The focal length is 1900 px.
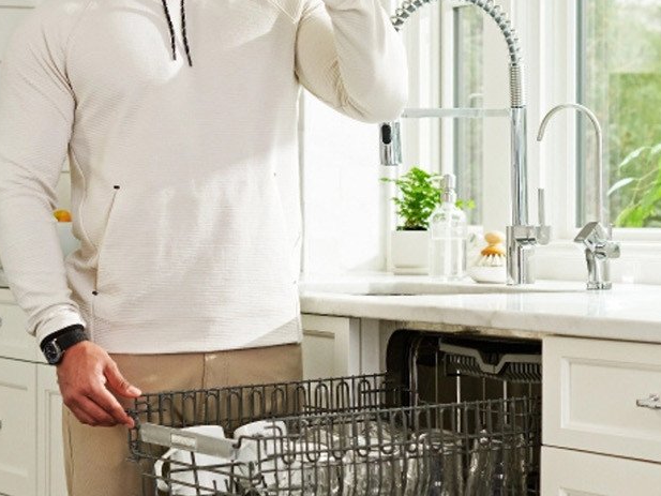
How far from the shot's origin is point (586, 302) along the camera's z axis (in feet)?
9.32

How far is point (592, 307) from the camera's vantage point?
8.79ft

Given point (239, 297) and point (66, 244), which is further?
point (66, 244)

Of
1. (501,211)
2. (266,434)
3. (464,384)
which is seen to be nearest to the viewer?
(266,434)

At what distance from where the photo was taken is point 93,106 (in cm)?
291

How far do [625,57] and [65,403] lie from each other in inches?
56.6

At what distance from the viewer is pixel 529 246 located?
3360mm

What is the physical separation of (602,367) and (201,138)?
0.75 m

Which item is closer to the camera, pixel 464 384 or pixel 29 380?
pixel 464 384

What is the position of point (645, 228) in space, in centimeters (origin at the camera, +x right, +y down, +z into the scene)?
(61, -4, 365)

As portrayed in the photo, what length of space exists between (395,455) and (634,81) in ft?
4.58

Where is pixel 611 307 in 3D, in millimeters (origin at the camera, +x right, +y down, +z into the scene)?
(397, 85, 2686)

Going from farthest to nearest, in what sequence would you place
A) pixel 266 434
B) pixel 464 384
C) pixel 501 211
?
pixel 501 211
pixel 464 384
pixel 266 434

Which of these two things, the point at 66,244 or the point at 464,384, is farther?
the point at 66,244

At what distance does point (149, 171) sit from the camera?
2.86 m

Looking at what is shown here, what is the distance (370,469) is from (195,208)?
0.56 meters

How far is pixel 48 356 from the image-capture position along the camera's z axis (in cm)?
284

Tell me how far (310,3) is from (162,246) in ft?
1.53

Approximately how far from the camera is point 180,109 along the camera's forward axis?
9.46 feet

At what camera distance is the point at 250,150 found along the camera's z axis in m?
2.92

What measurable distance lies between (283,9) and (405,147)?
1215 millimetres

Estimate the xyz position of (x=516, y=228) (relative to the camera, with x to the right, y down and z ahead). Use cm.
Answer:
(33, -3, 336)

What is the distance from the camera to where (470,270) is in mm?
3601
